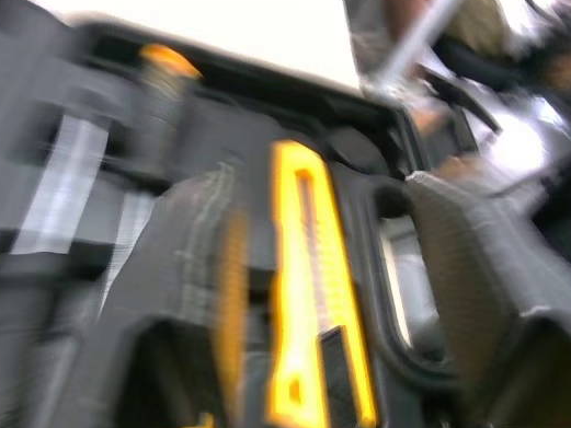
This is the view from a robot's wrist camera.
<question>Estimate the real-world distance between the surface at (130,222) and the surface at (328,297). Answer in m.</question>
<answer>0.079 m.</answer>
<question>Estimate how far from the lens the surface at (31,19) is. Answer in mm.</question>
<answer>208 mm.</answer>
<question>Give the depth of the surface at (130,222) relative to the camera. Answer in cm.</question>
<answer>15.9 cm.</answer>
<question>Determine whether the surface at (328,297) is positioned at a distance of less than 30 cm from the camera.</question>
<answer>Yes.</answer>
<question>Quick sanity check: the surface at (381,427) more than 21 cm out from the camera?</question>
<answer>No.</answer>
